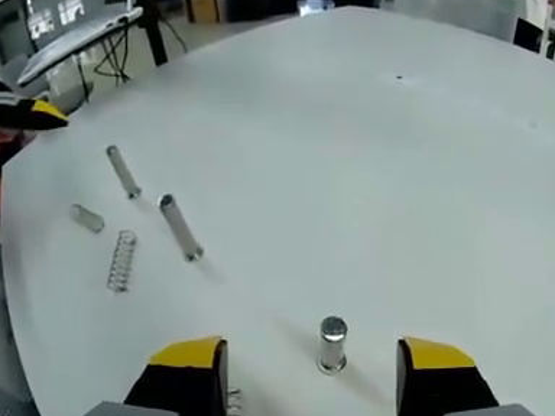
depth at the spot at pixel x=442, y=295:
180 mm
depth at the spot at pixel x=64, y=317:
199 mm
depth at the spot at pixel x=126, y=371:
167 mm
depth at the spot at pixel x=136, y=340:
184 mm
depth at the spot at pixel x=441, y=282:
187 mm
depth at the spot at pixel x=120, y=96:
525 mm
